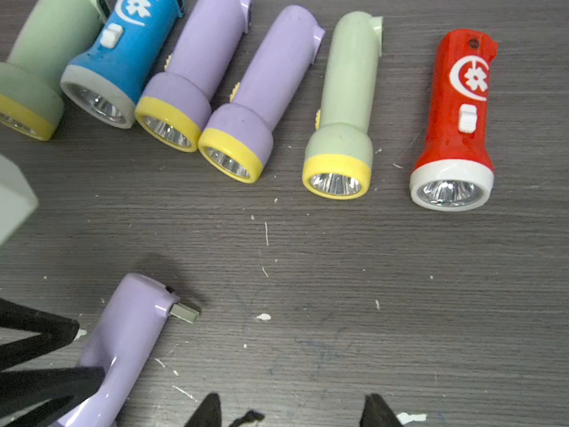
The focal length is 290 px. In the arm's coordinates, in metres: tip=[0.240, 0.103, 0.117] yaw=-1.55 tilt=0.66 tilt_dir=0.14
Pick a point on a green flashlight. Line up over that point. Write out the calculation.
Green flashlight: pixel (338, 151)
Going straight down, the gripper lands at: (314, 351)
Error right in the image ≈ 0.016 m
Error up in the image ≈ 0.116 m
Image right, in the arm's axes = (cos(yaw), sin(yaw)) = (cos(-1.55), sin(-1.55)) = (0.021, -1.000)
Image up, in the arm's axes = (-sin(yaw), cos(yaw)) = (1.000, 0.021)
Move = error right * image right + error up * image up = 0.016 * (0.021, -1.000) + 0.116 * (1.000, 0.021) = (0.116, -0.014) m
Goal = tip + move = (0.240, 0.103) + (0.116, -0.014) = (0.356, 0.089) m
Distance to move = sqrt(0.116^2 + (-0.014)^2) = 0.117 m
Already lined up (within 0.02 m)? 0.117 >= 0.02, so no
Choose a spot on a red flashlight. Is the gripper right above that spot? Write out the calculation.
Red flashlight: pixel (451, 180)
Going straight down, the gripper lands at: (314, 351)
Error right in the image ≈ 0.081 m
Error up in the image ≈ 0.096 m
Image right, in the arm's axes = (cos(yaw), sin(yaw)) = (cos(-1.55), sin(-1.55)) = (0.021, -1.000)
Image up, in the arm's axes = (-sin(yaw), cos(yaw)) = (1.000, 0.021)
Move = error right * image right + error up * image up = 0.081 * (0.021, -1.000) + 0.096 * (1.000, 0.021) = (0.098, -0.079) m
Goal = tip + move = (0.240, 0.103) + (0.098, -0.079) = (0.338, 0.024) m
Distance to move = sqrt(0.098^2 + (-0.079)^2) = 0.126 m
Lined up (within 0.02 m)? 0.126 >= 0.02, so no
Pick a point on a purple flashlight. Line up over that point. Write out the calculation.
Purple flashlight: pixel (237, 140)
Going straight down, the gripper lands at: (314, 351)
Error right in the image ≈ -0.046 m
Error up in the image ≈ 0.123 m
Image right, in the arm's axes = (cos(yaw), sin(yaw)) = (cos(-1.55), sin(-1.55)) = (0.021, -1.000)
Image up, in the arm's axes = (-sin(yaw), cos(yaw)) = (1.000, 0.021)
Move = error right * image right + error up * image up = -0.046 * (0.021, -1.000) + 0.123 * (1.000, 0.021) = (0.122, 0.049) m
Goal = tip + move = (0.240, 0.103) + (0.122, 0.049) = (0.362, 0.152) m
Distance to move = sqrt(0.122^2 + 0.049^2) = 0.131 m
Already lined up (within 0.02 m)? 0.131 >= 0.02, so no
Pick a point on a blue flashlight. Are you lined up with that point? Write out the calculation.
Blue flashlight: pixel (105, 75)
Going straight down, the gripper lands at: (314, 351)
Error right in the image ≈ -0.138 m
Error up in the image ≈ 0.168 m
Image right, in the arm's axes = (cos(yaw), sin(yaw)) = (cos(-1.55), sin(-1.55)) = (0.021, -1.000)
Image up, in the arm's axes = (-sin(yaw), cos(yaw)) = (1.000, 0.021)
Move = error right * image right + error up * image up = -0.138 * (0.021, -1.000) + 0.168 * (1.000, 0.021) = (0.165, 0.142) m
Goal = tip + move = (0.240, 0.103) + (0.165, 0.142) = (0.405, 0.245) m
Distance to move = sqrt(0.165^2 + 0.142^2) = 0.218 m
Lined up (within 0.02 m)? 0.218 >= 0.02, so no
